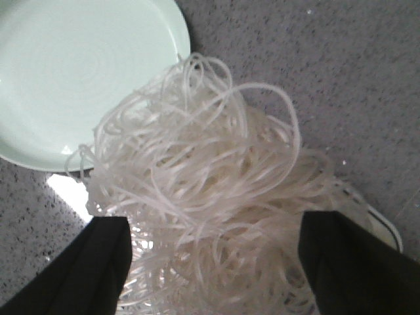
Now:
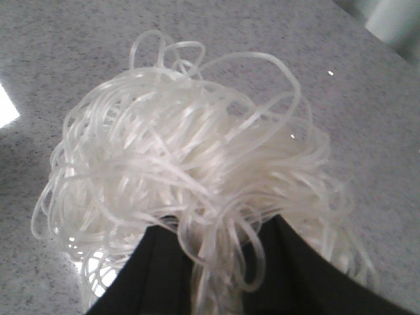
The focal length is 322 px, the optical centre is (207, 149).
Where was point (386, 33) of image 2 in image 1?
out of view
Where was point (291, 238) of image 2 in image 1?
on the gripper
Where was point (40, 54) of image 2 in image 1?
out of view
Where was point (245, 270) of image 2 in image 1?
moved
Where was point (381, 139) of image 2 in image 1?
out of view
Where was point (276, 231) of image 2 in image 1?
on the gripper
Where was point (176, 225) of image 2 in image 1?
moved
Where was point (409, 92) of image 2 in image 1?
out of view
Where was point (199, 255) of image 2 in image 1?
moved
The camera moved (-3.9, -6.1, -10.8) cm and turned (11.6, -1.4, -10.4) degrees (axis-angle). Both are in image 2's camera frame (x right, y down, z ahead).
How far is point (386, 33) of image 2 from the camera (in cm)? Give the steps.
Same point in image 1: out of view, so can't triangulate
Estimated depth: about 47.2 cm
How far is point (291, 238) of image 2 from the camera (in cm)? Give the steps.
Same point in image 1: it moves with the camera, so can't triangulate
Estimated depth: about 8.9 cm
